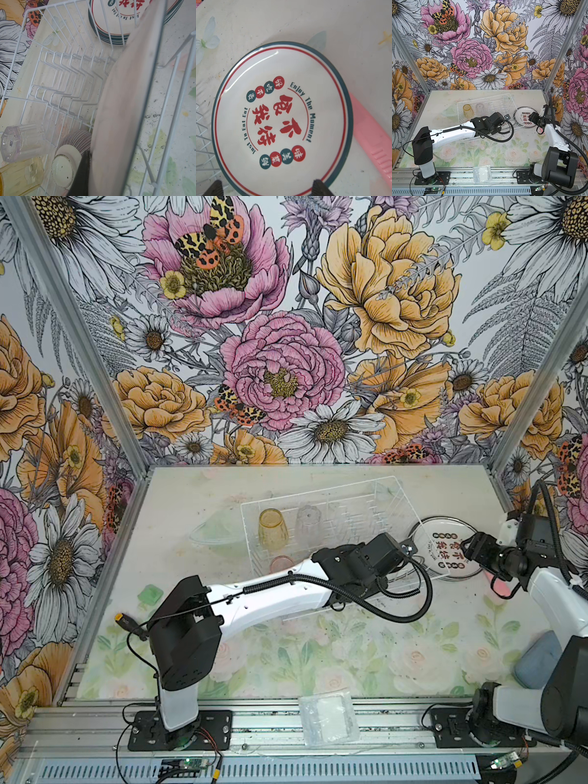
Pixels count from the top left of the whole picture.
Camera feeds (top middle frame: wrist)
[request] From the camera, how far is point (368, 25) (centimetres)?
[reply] 21.3
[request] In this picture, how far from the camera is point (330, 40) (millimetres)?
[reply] 222
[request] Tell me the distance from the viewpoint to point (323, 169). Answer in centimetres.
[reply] 15.5
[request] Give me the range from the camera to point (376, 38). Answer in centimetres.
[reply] 20.6
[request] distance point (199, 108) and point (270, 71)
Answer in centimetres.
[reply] 19.2
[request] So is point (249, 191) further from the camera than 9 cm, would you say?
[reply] Yes.
